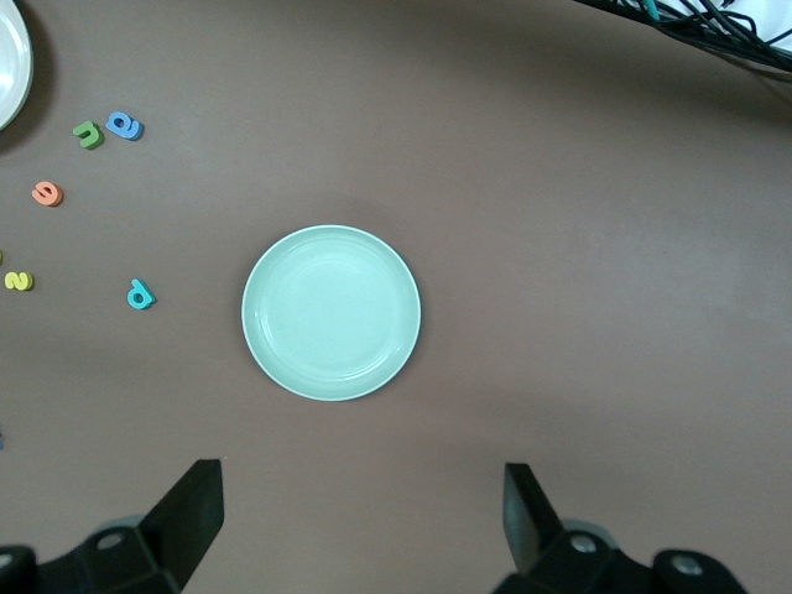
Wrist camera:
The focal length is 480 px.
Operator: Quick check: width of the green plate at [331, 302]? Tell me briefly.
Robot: To fit around the green plate at [331, 302], the fingers should spread 199 millimeters.
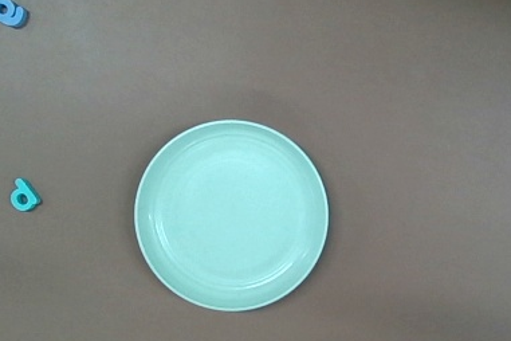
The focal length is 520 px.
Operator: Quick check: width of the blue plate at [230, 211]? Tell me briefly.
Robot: To fit around the blue plate at [230, 211], the fingers should spread 199 millimeters.
